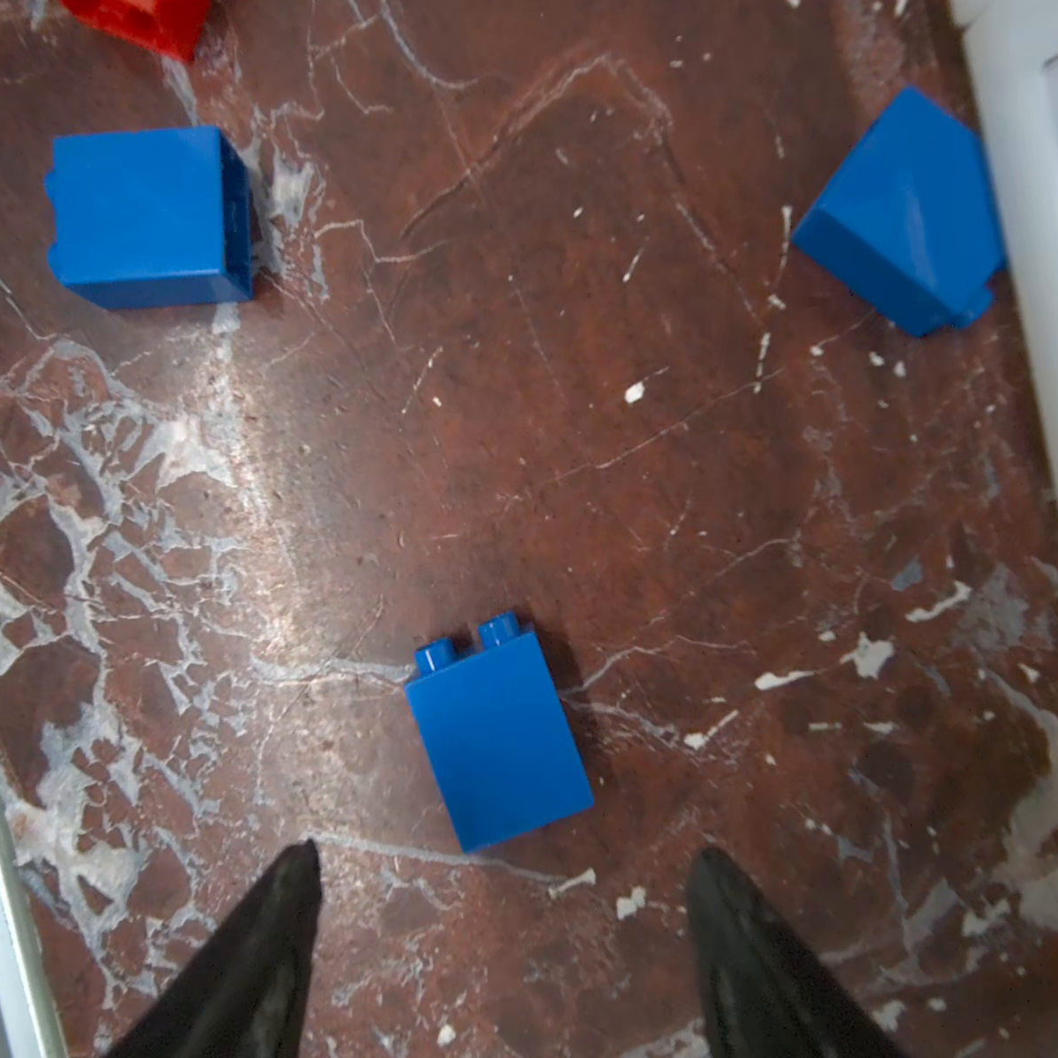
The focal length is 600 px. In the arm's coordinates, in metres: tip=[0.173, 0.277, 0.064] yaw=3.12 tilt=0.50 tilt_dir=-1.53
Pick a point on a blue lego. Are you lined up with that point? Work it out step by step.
Blue lego: at (500, 733)
Spot straight below the gripper: (493, 780)
Gap right in the image ≈ 0.002 m
Gap up in the image ≈ 0.010 m
Image right, in the arm's axes = (cos(yaw), sin(yaw)) = (cos(3.12), sin(3.12)) = (-1.000, 0.022)
Image up, in the arm's axes = (-sin(yaw), cos(yaw)) = (-0.022, -1.000)
Move = gap right × image right + gap up × image up = 0.002 × (-1.000, 0.022) + 0.010 × (-0.022, -1.000) = (-0.002, -0.010) m
Goal = tip + move = (0.173, 0.277) + (-0.002, -0.010) = (0.171, 0.267) m
Distance to move = √((-0.002)² + (-0.010)²) = 0.010 m
Lined up (within 0.02 m)? 0.010 < 0.02, so yes
